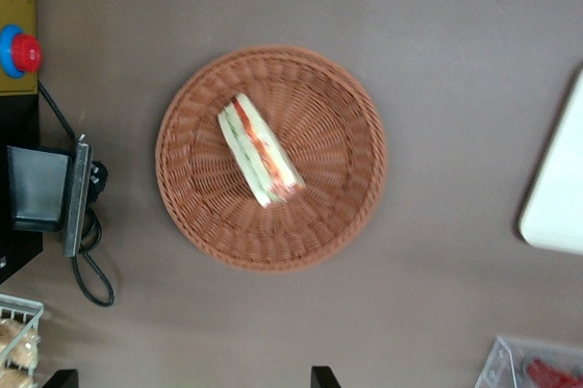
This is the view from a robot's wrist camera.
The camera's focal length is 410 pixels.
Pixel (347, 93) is 4.9 cm above the table.
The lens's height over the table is 56.8 cm.
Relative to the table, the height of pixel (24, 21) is 4.3 cm.
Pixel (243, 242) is 2.8 cm above the table.
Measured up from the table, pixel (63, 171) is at 6.5 cm.
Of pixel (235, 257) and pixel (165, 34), pixel (235, 257) is higher.
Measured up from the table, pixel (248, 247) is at 3.3 cm.
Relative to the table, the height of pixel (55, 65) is 0.0 cm.
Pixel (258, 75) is 2.2 cm above the table.
